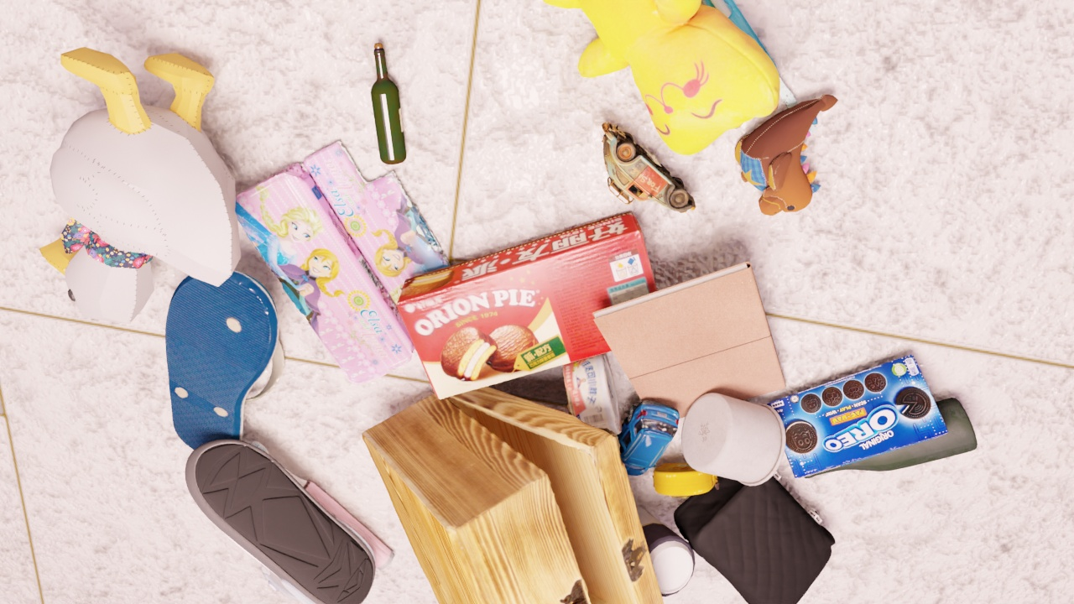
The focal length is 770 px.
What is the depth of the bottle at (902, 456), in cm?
79.6
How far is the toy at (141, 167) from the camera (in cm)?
69.2
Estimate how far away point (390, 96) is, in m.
0.679
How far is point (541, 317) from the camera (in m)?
0.710
